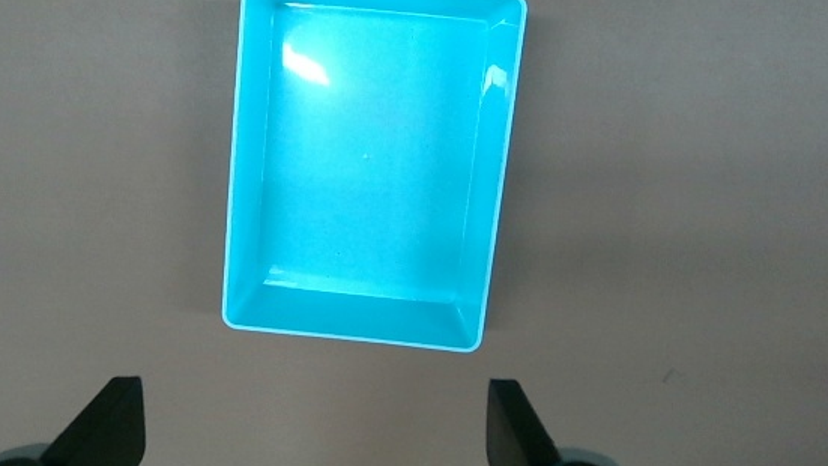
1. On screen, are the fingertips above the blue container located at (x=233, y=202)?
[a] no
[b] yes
a
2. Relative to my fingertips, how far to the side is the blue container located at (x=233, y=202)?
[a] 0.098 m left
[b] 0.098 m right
a
